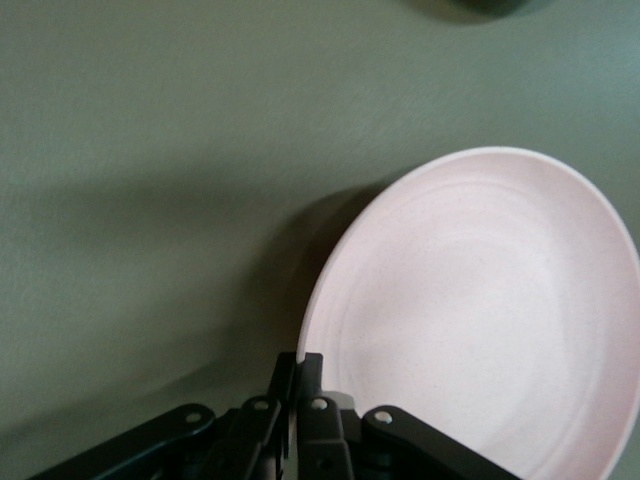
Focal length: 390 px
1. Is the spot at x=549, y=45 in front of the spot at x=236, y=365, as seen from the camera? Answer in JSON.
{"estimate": false}
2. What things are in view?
A plate, a black gripper, a greenish-grey surface and a dark object at the top edge
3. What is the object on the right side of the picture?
It is a pale pink round plate.
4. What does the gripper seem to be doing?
Gripping something by its rim
